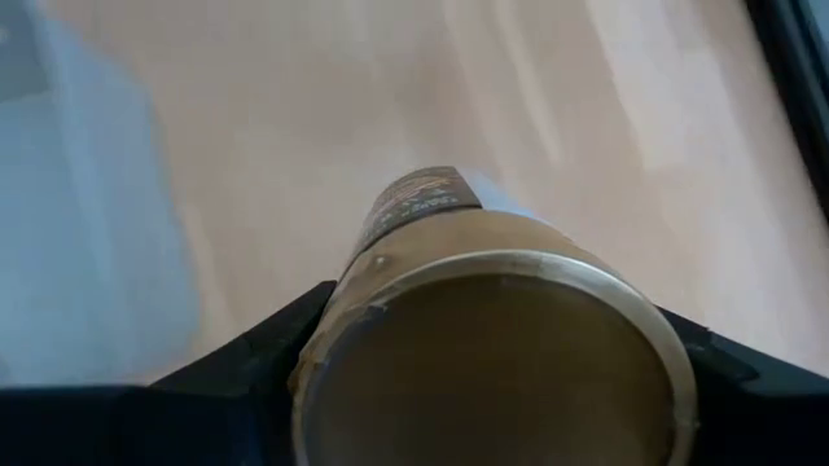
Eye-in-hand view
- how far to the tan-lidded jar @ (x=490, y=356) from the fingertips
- 43 mm
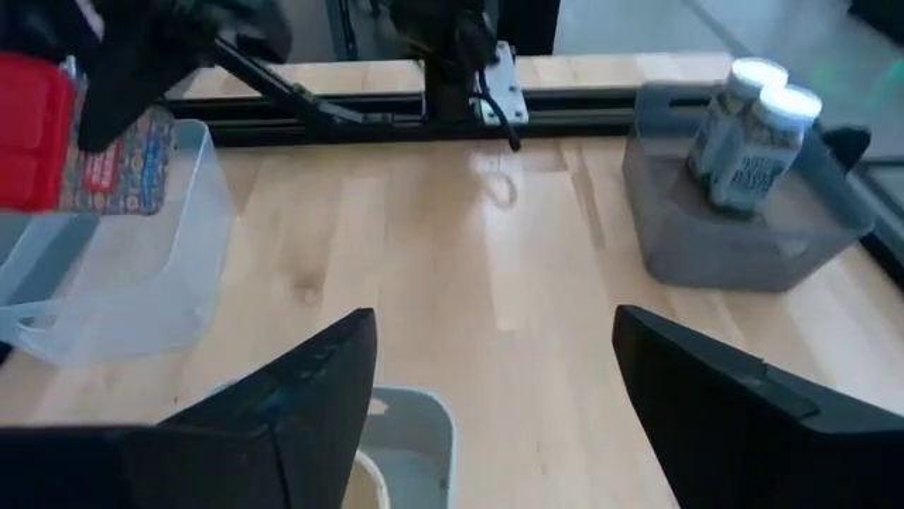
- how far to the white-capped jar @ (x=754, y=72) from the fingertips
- 432 mm
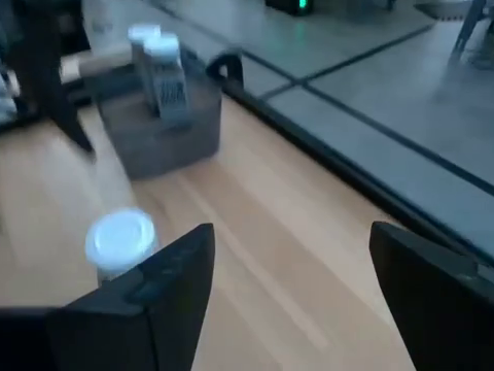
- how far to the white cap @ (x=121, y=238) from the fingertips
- 145 mm
